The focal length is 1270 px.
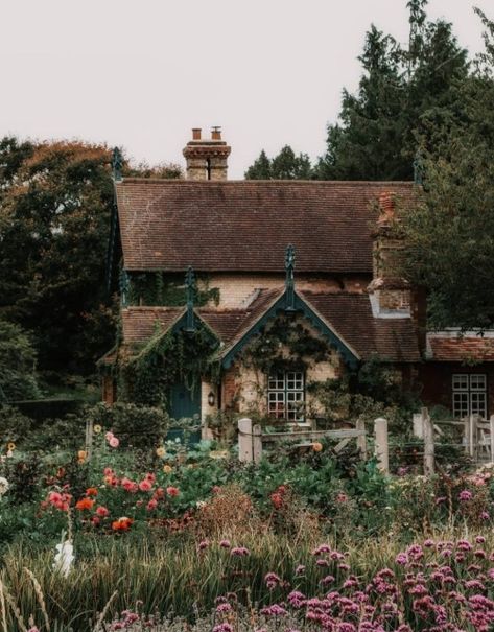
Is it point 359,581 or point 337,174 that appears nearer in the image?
point 359,581

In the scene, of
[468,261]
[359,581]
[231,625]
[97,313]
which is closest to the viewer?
[231,625]

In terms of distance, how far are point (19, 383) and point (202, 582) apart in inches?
1335

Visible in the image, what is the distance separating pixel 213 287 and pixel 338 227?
481 cm

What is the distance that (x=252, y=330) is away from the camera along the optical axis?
32.1 m

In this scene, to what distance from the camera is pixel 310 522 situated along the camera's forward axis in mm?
11953

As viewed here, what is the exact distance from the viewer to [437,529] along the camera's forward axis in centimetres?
1279

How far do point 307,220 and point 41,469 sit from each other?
26.0 meters

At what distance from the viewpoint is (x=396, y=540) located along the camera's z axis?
1086 centimetres

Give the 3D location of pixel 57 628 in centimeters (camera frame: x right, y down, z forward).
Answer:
(-123, 203, 823)

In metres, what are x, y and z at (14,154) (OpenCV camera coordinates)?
(-10.30, -7.16, 56.06)

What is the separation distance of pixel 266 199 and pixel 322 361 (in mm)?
8733

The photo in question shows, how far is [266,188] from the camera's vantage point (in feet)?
133

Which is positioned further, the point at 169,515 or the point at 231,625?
the point at 169,515

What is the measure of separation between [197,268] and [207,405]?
549 centimetres

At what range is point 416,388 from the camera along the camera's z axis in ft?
112

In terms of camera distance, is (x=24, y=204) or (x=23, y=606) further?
(x=24, y=204)

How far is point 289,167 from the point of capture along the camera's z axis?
3061 inches

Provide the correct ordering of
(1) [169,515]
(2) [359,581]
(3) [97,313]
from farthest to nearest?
(3) [97,313]
(1) [169,515]
(2) [359,581]

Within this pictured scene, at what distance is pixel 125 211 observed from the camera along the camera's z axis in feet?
126

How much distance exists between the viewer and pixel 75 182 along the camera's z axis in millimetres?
55656

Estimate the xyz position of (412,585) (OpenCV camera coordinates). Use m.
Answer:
(1.10, 1.80, 8.48)

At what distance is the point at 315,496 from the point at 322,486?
15cm
